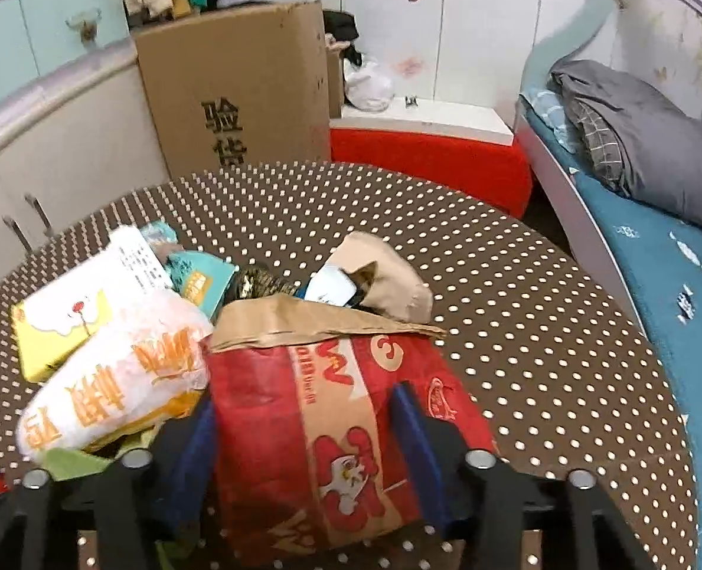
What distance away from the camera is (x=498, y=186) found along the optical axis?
50.50 inches

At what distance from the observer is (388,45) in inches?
49.29

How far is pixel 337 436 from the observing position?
0.10 m

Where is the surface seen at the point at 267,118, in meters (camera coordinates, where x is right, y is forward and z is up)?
(-0.205, 0.849, 0.429)

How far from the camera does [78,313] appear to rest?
5.60 inches

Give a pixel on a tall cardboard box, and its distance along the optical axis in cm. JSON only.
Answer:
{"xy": [237, 94], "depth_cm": 79.0}

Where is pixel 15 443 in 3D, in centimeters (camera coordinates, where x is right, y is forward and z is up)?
(-19.5, 12.9, -9.4)

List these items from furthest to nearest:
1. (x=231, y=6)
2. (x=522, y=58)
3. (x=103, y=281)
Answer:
(x=522, y=58) > (x=231, y=6) > (x=103, y=281)

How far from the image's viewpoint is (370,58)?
1241 mm

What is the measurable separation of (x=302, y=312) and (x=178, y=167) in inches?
41.32

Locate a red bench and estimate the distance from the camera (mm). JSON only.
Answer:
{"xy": [431, 153], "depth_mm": 1223}

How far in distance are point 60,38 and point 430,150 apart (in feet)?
3.94

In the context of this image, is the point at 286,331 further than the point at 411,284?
No

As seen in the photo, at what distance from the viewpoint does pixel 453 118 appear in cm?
125.4

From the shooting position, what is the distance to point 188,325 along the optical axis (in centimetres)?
13.2

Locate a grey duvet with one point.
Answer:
(662, 141)

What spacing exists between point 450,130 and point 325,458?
52.20 inches

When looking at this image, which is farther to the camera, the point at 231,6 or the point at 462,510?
the point at 231,6

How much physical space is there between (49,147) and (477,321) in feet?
2.67

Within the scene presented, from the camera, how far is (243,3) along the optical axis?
39.97 inches
